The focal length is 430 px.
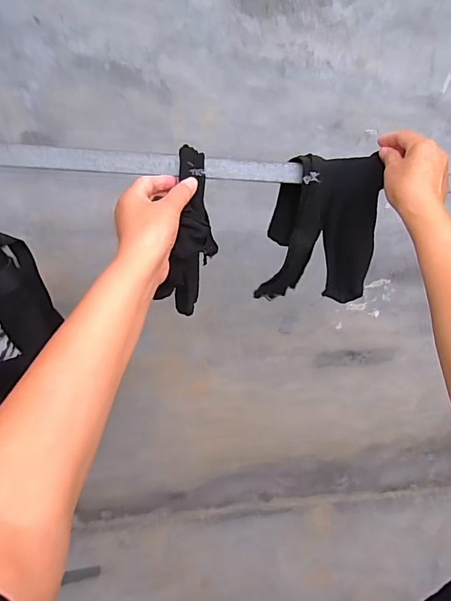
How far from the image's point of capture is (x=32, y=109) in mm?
728

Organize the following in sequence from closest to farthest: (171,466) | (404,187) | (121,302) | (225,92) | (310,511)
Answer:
1. (121,302)
2. (404,187)
3. (225,92)
4. (171,466)
5. (310,511)

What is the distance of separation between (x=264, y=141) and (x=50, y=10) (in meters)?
0.36

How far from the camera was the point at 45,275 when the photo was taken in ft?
2.88

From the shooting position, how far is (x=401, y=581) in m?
1.32

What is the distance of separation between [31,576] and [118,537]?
1375mm

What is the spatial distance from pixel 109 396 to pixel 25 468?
0.284ft

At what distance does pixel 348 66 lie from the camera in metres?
0.70

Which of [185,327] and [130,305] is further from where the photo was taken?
[185,327]

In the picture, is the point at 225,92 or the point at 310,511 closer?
the point at 225,92

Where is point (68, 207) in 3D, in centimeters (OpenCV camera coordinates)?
(-28.3, -17.3, 84.6)

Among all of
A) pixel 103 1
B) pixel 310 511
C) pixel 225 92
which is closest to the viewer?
pixel 103 1

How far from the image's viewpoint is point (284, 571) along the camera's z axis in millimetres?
1427

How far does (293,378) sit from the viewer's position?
117.9 centimetres

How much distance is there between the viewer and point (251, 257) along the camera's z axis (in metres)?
0.92

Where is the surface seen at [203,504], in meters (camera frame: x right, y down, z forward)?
(-0.061, 0.684, 1.493)

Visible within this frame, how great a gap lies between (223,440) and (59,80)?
3.399ft

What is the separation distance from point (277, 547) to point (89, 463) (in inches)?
53.51

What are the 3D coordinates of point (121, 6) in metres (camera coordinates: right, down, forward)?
(-0.145, -0.427, 0.644)

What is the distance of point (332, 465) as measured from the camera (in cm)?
142.0

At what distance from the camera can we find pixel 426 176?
0.43m

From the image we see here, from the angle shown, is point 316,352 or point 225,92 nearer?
point 225,92

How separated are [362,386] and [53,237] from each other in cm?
85.1
